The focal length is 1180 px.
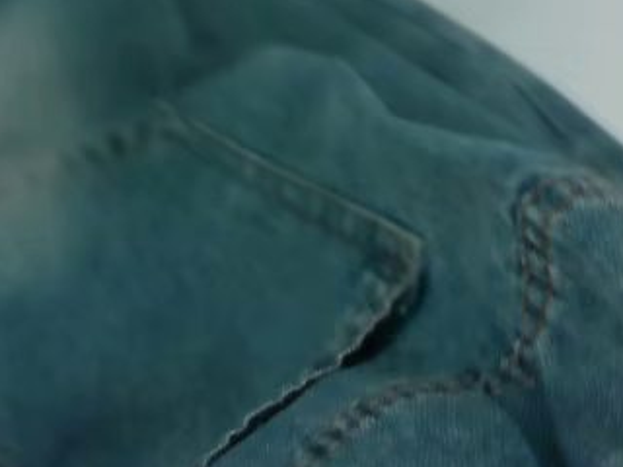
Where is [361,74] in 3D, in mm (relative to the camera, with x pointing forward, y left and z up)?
(378, -16, 51)

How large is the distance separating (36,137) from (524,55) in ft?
0.527

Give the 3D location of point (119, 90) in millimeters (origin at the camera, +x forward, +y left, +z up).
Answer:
(389, 64, 48)

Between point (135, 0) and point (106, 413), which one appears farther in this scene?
point (135, 0)

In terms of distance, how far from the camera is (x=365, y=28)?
39.1 cm

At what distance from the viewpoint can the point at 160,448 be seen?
0.317 meters

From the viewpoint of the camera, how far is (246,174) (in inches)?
14.23

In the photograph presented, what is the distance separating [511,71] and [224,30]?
97mm

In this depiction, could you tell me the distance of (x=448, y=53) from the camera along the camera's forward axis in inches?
14.98

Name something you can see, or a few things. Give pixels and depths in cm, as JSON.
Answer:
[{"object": "pocket", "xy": [150, 325], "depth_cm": 33.9}, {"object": "shorts", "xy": [172, 265], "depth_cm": 34.9}]

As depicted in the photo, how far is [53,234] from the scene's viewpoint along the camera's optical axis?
360mm

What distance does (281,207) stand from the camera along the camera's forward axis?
1.157ft

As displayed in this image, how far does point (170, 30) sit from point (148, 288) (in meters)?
0.103

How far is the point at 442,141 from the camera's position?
356 millimetres

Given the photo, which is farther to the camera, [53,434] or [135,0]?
[135,0]

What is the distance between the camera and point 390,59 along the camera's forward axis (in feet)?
1.252

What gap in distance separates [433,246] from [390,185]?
0.081 feet
